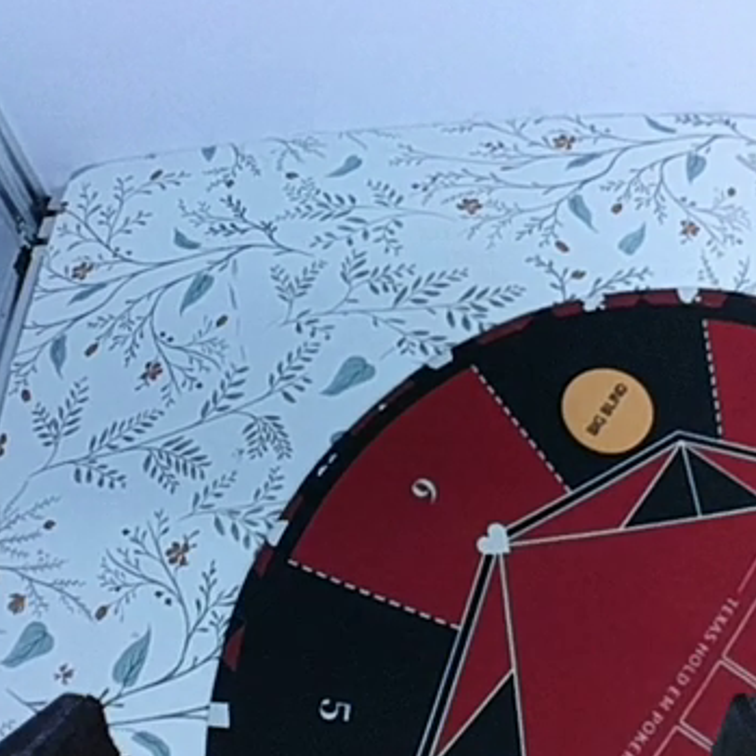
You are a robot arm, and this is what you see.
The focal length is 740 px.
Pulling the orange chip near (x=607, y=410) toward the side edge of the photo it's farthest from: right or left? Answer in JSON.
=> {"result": "left"}
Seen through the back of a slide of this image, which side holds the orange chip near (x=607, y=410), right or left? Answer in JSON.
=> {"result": "left"}
